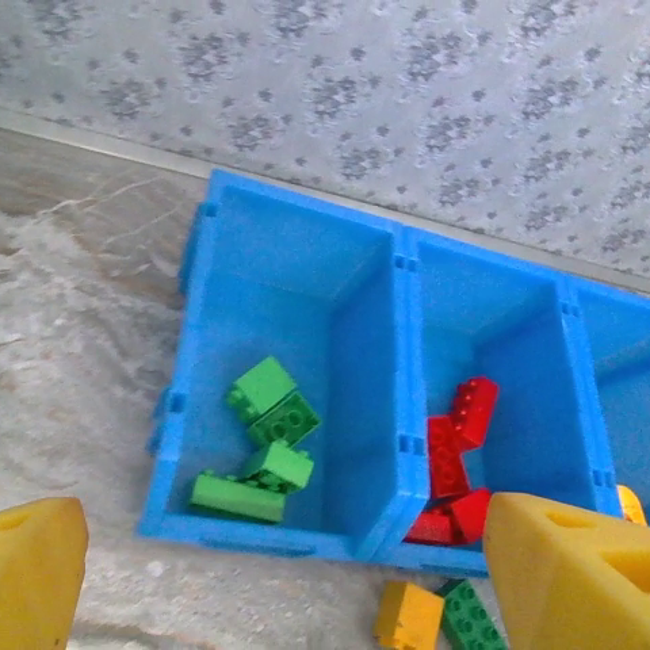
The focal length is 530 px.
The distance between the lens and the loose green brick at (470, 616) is 15.4in.
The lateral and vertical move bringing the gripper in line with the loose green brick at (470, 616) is 5.6in to the right and 11.5in down.
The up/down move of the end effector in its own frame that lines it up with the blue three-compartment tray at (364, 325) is 4.1in down.
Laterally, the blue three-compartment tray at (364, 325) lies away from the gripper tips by 2.5in to the right.
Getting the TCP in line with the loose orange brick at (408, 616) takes 3.5in to the right and 10.6in down.
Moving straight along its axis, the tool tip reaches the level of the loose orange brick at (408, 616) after 6.9in.
